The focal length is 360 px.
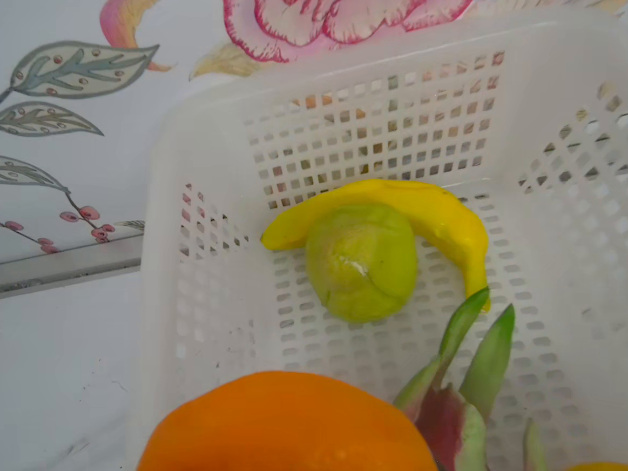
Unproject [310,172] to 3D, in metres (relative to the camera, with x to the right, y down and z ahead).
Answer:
(-0.004, -0.042, 0.270)

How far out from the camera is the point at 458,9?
0.226 metres

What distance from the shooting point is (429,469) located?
0.064 metres

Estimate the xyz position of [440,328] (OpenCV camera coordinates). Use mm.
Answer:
(82, 58, 241)

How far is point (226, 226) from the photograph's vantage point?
25.1 centimetres

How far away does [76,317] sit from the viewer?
0.934 feet

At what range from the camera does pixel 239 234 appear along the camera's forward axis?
26.5 centimetres

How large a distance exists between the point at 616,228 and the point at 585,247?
2.1cm

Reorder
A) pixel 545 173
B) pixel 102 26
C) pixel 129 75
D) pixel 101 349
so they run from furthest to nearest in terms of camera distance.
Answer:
1. pixel 101 349
2. pixel 545 173
3. pixel 129 75
4. pixel 102 26

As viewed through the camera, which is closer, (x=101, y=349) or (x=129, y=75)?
(x=129, y=75)

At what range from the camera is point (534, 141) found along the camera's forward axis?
0.246 metres

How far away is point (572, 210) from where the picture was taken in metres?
0.226

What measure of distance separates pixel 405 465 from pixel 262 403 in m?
0.027

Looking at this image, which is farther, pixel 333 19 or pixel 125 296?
pixel 125 296

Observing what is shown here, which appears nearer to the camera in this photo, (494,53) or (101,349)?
(494,53)

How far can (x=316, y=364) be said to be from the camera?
239mm

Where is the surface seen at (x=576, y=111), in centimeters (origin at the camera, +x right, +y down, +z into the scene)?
(14.8, -6.5, 21.9)

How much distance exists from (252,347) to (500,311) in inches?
6.53

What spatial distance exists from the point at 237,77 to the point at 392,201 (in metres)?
0.124

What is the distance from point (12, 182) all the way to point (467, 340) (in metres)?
0.347

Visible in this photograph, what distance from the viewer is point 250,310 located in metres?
0.257

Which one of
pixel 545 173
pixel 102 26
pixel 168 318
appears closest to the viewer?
pixel 168 318
